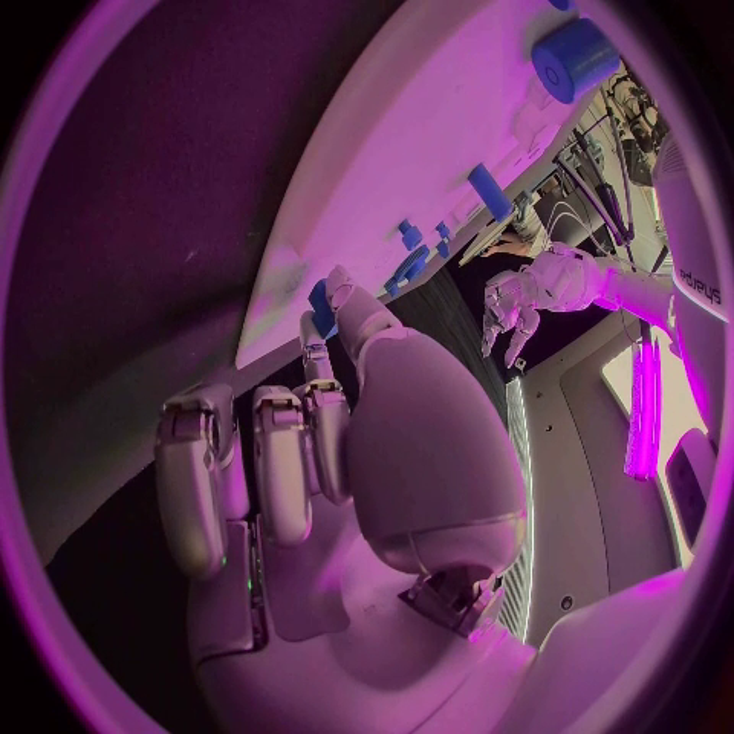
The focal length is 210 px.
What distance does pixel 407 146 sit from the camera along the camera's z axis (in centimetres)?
6.2

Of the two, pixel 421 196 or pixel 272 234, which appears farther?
pixel 421 196

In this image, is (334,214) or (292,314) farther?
(292,314)

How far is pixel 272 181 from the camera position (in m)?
0.064

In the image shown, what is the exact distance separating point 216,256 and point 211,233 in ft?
0.038

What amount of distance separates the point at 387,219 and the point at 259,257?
0.237 ft

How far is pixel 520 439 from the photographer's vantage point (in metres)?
1.593

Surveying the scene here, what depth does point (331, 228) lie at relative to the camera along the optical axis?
0.264 feet

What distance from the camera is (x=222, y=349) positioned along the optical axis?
12.9cm

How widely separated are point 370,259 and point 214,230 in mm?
137

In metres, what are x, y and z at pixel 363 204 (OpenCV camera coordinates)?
(0.000, -0.057, 0.080)

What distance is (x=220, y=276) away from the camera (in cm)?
8.1

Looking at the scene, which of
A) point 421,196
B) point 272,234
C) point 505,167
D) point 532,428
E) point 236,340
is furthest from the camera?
point 532,428

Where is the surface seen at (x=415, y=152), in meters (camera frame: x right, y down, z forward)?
(0.023, -0.073, 0.068)

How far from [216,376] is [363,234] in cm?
14.7

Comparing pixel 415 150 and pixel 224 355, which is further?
pixel 224 355

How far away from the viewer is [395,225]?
0.385 feet

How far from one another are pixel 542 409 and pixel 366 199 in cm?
241.2

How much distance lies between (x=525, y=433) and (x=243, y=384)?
7.466 feet

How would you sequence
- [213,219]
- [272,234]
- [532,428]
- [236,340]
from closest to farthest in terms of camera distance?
[213,219] < [272,234] < [236,340] < [532,428]

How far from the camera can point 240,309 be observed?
4.46 inches

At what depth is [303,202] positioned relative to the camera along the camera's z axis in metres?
0.071

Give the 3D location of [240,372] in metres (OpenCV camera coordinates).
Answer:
(-0.121, 0.004, 0.184)
